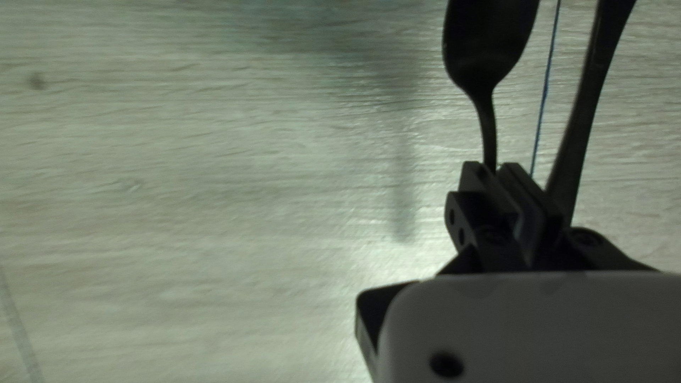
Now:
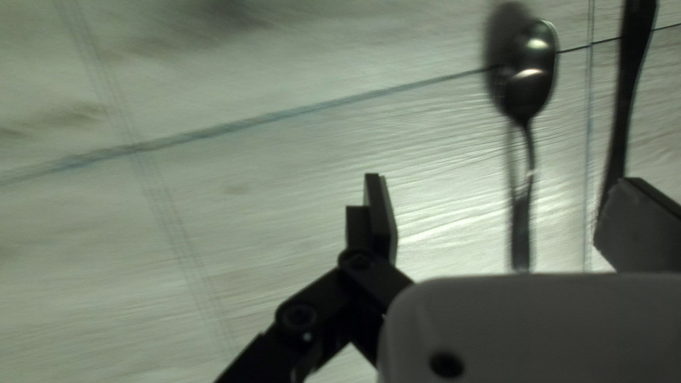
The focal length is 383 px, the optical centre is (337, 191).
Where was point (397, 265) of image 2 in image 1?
[262, 236]
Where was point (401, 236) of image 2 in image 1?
[270, 197]
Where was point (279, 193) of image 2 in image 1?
[94, 98]
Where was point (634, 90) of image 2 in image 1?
[613, 53]
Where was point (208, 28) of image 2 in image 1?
out of view
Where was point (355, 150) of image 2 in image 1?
[207, 56]
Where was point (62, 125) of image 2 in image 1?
out of view
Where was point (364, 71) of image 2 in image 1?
out of view
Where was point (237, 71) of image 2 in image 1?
out of view
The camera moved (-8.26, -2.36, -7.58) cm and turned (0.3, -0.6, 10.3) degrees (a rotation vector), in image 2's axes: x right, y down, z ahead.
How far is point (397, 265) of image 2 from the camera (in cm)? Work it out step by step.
Same point in image 1: (262, 236)
Lens distortion: small
Corrected for the turn = (262, 236) rotated by (-0.3, 0.6, -10.3) degrees = (275, 250)
Parallax in x = 275 − 397 = -122 px
Pixels from centre = 275 − 337 = -62 px
Depth = (focal length × move right − pixels from centre × move ahead) / parallax = (383 × (-8.26) − (-62) × (-7.58)) / (-122) = (-3163.58 − 469.96) / (-122) = -3633.54 / (-122) = 29.8 cm
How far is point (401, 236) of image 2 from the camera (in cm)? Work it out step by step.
Same point in image 1: (270, 197)
Lens distortion: small
Corrected for the turn = (270, 197) rotated by (-0.3, 0.6, -10.3) degrees = (276, 210)
Parallax in x = 276 − 401 = -125 px
Pixels from centre = 276 − 337 = -61 px
Depth = (focal length × move right − pixels from centre × move ahead) / parallax = (383 × (-8.26) − (-61) × (-7.58)) / (-125) = (-3163.58 − 462.38) / (-125) = -3625.96 / (-125) = 29.0 cm
